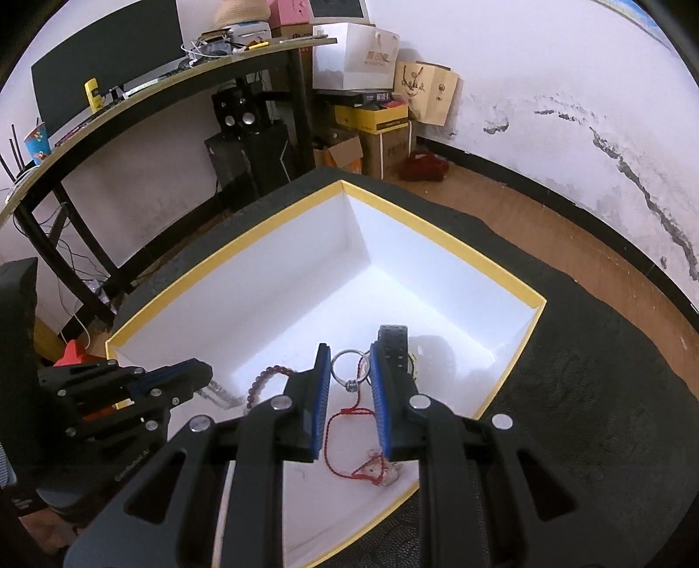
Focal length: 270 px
pixel of the black watch = (393, 345)
z offset the wooden floor at (546, 227) from the spot at pixel (473, 301) = 800 millimeters
camera-nearest of the spot at pixel (125, 312) and the spot at pixel (177, 322) = the spot at pixel (177, 322)
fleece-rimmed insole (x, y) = can't see any fleece-rimmed insole
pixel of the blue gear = not in the image
